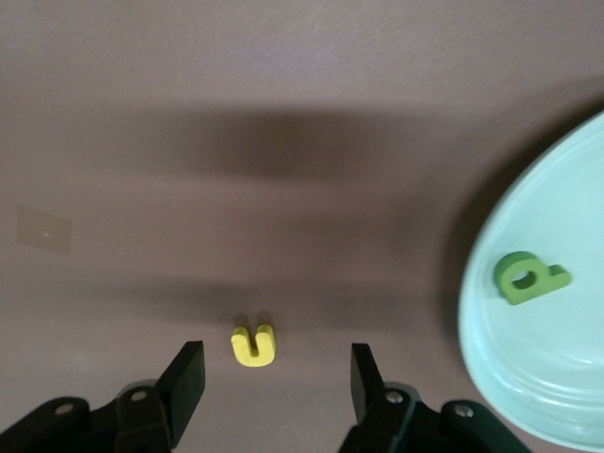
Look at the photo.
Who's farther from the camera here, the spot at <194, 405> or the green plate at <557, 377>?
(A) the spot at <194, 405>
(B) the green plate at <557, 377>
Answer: B
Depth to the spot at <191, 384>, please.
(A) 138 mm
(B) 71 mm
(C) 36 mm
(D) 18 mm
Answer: A
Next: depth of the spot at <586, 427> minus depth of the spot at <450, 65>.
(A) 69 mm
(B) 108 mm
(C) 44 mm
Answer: C
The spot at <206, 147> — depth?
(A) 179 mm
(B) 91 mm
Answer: A
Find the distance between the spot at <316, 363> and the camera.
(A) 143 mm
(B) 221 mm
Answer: B
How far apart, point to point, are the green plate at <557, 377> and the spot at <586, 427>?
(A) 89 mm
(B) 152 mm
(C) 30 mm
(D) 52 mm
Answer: C
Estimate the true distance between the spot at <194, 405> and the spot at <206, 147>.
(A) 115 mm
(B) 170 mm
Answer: A
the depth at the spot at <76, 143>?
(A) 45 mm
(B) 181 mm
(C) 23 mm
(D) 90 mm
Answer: B
